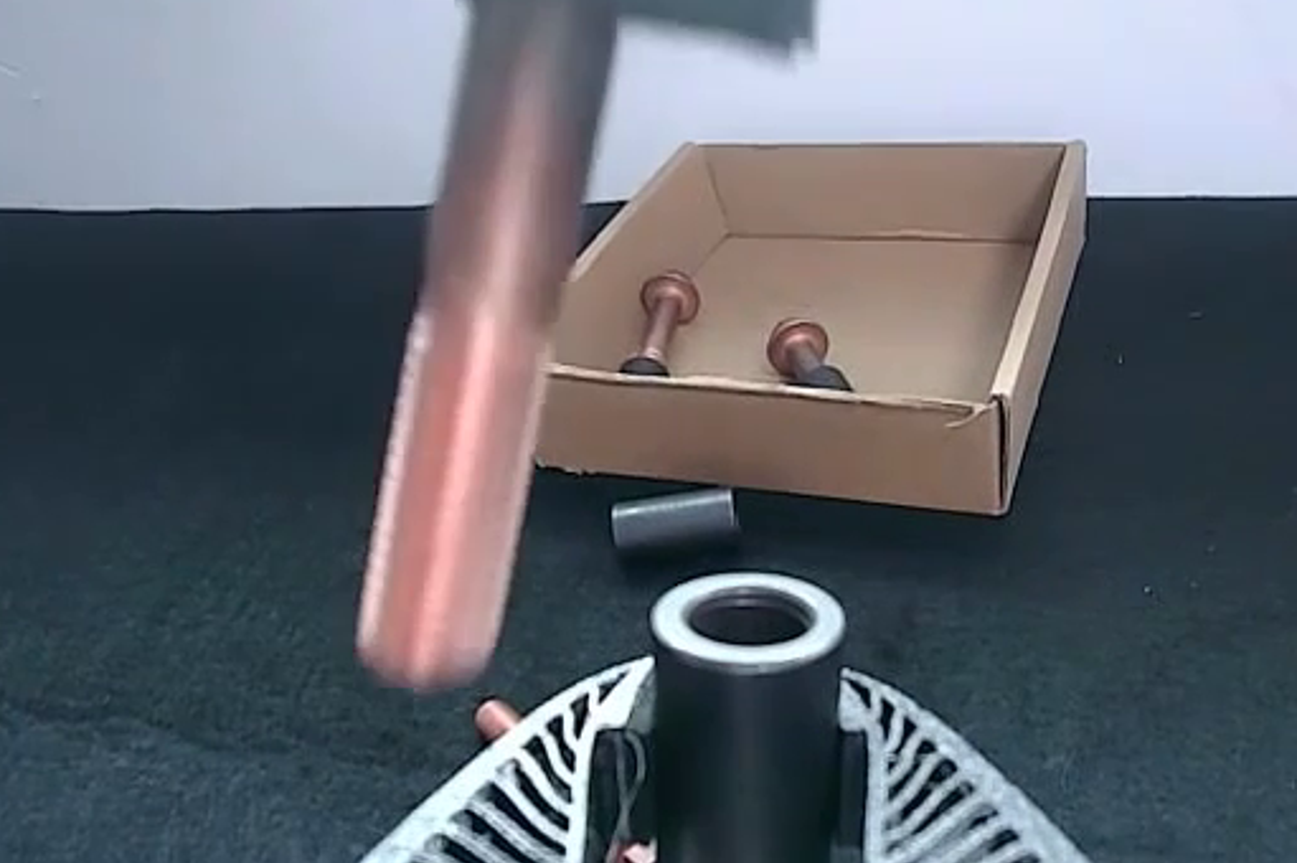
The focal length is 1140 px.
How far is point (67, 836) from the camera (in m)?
0.28
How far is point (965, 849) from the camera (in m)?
0.10
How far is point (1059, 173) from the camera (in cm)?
38.7
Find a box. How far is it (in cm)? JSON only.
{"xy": [993, 435], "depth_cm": 30.2}
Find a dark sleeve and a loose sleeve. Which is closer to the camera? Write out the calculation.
Dark sleeve: pixel (744, 767), depth ≈ 11.4 cm
Loose sleeve: pixel (671, 519), depth ≈ 32.1 cm
Comparison: 11.4 < 32.1
Closer: dark sleeve
